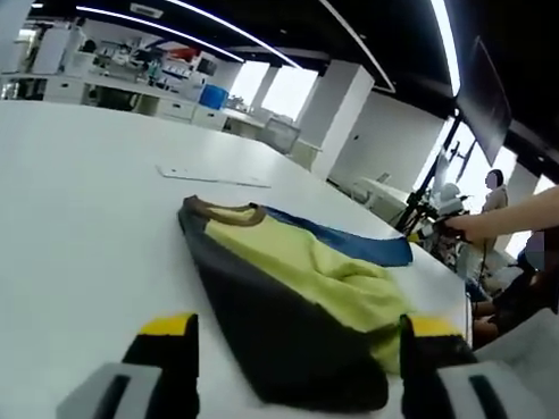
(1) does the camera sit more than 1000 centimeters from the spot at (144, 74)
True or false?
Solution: false
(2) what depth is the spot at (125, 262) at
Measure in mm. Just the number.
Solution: 199
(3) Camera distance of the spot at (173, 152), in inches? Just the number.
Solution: 21.7
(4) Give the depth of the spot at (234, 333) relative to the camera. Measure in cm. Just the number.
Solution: 17.8
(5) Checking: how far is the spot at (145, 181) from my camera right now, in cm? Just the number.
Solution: 36.3
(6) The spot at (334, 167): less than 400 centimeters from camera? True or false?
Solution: false
